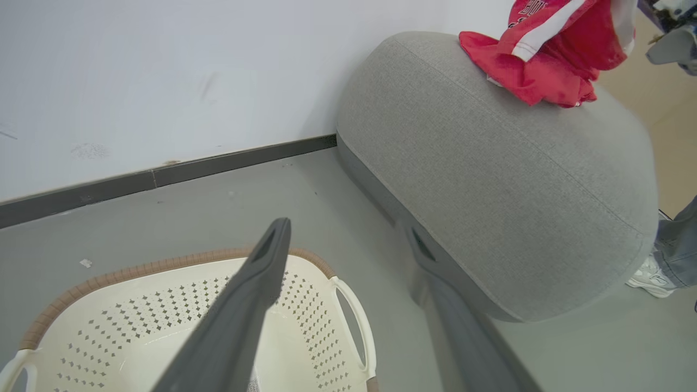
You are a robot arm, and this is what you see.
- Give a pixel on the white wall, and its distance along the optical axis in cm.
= (164, 71), 35.4 cm
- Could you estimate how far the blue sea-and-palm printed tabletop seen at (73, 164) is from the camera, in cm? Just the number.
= blue sea-and-palm printed tabletop not found
